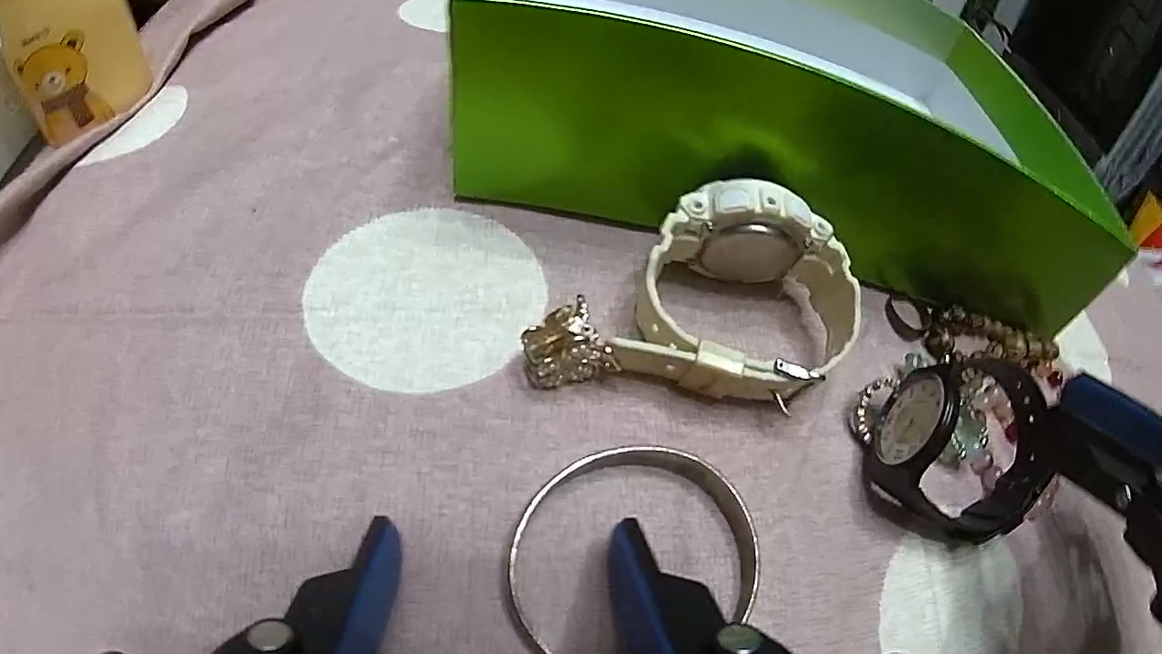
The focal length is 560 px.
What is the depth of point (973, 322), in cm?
16.3
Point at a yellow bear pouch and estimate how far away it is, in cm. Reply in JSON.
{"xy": [82, 60], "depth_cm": 17.3}
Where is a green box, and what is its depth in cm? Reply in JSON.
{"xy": [637, 52], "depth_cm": 12.3}
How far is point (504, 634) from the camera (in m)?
0.118
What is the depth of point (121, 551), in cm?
11.8
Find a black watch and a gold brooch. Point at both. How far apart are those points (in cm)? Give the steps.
Black watch: at (917, 424), depth ≈ 11.9 cm
Gold brooch: at (566, 350), depth ≈ 13.6 cm
Difference across the image ≈ 9.6 cm
Depth difference = 13.6 - 11.9 = 1.7 cm
Total distance = √(difference across the image² + depth difference²) = √(9.6² + 1.7²) = 9.7 cm
